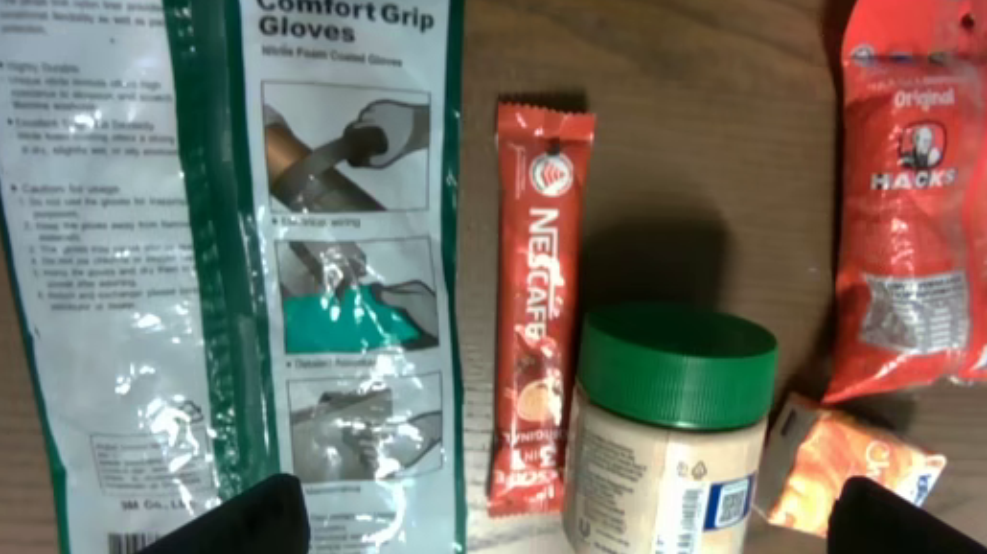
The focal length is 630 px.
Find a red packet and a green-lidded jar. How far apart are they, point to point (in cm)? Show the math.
Red packet: at (545, 137), depth ≈ 21.0 cm
Green-lidded jar: at (677, 372), depth ≈ 18.3 cm
Gap across the image ≈ 8.5 cm
Depth gap = 21.0 - 18.3 = 2.7 cm
Distance = √(gap across the image² + depth gap²) = √(8.5² + 2.7²) = 8.9 cm
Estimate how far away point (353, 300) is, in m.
0.202
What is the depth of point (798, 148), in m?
0.242
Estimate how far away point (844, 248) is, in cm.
24.3
